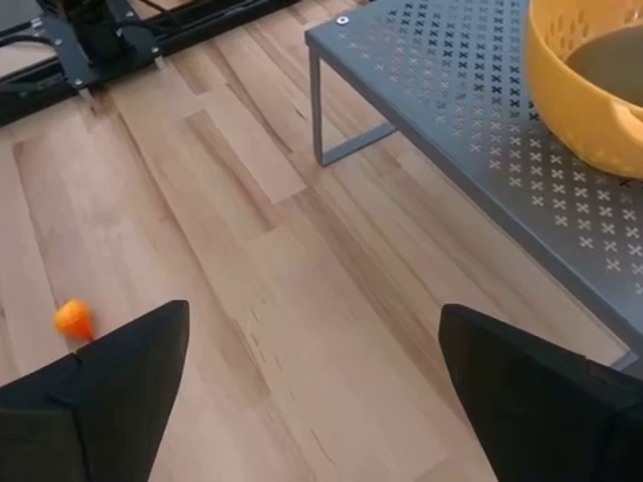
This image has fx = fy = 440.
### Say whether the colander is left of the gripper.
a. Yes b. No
b

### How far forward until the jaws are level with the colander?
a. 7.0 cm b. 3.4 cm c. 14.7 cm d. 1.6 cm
a

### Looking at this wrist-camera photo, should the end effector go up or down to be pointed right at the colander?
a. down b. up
b

